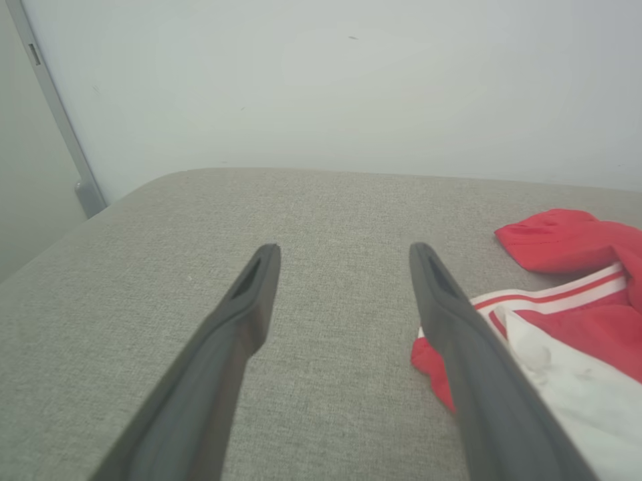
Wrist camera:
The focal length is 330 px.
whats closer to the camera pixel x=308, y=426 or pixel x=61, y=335 Pixel x=308, y=426.
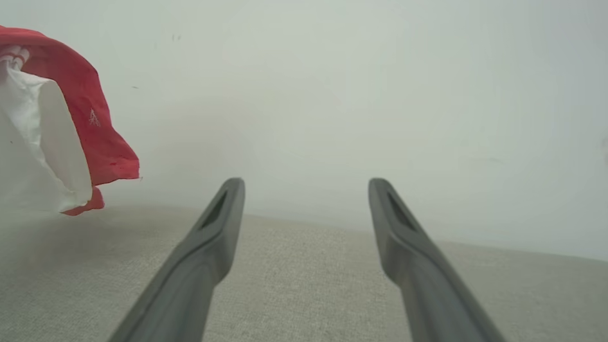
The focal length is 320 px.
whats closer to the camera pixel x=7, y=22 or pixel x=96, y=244 Pixel x=96, y=244.
